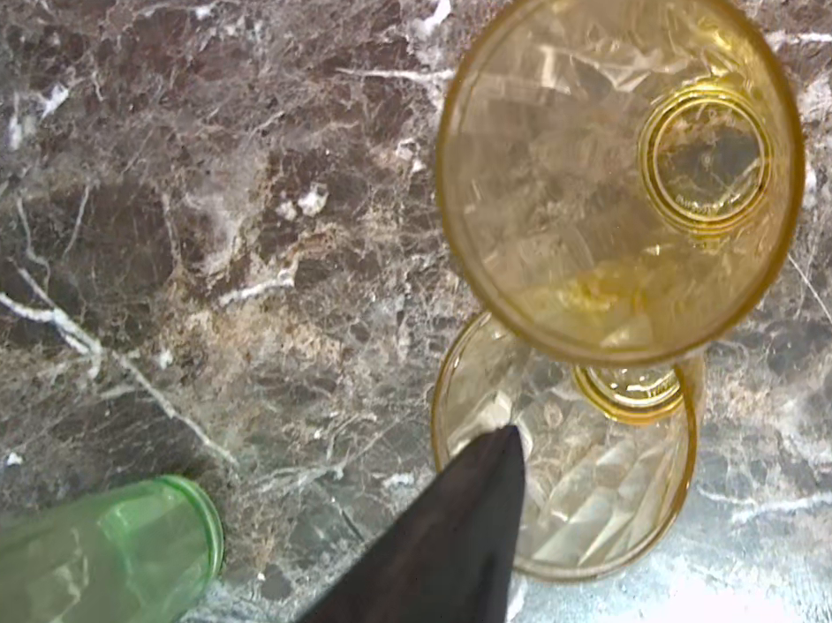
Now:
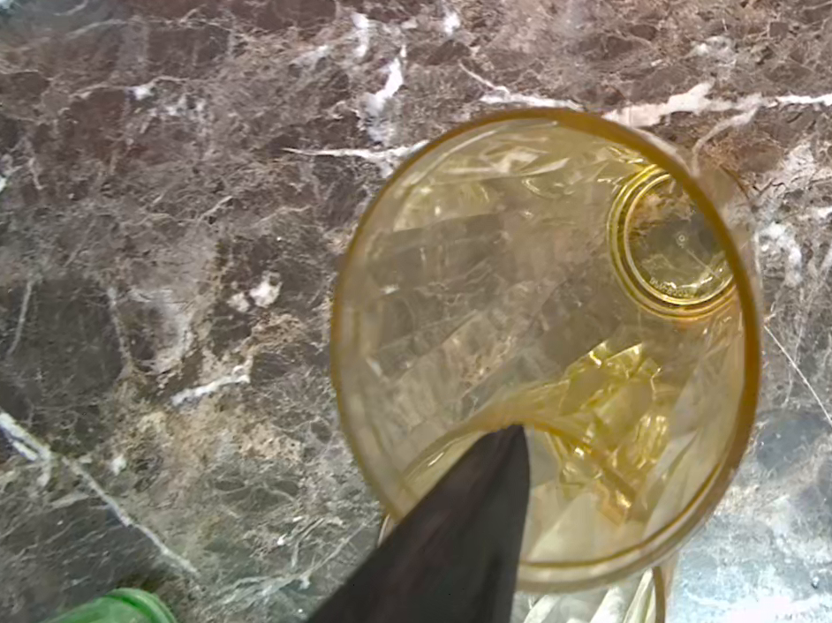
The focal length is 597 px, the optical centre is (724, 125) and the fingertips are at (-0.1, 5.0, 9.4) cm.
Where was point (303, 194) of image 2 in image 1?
[352, 111]
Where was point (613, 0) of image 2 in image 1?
out of view
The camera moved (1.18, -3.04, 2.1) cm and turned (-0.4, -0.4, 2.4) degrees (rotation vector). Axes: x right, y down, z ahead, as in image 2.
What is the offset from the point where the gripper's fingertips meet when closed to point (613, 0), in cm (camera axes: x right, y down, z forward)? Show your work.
Match in image 1: out of view, so can't triangulate
Depth ≈ 25.4 cm
Right of the camera ≈ -4.7 cm
Down from the camera ≈ -5.0 cm
From the fingertips = (right, down, depth) - fingertips = (-4.7, -5.0, 25.4) - (-0.1, 5.0, 9.4) = (-4.6, -10.0, 16.0) cm
Between the fingers? no
